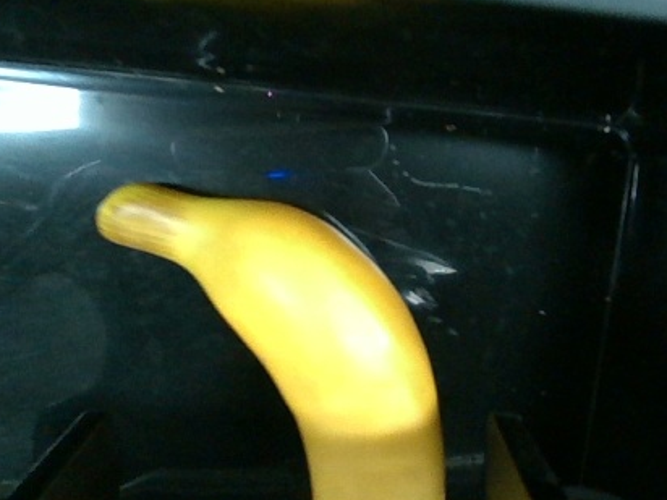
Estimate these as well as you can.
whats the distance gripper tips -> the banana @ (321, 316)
4.4 cm
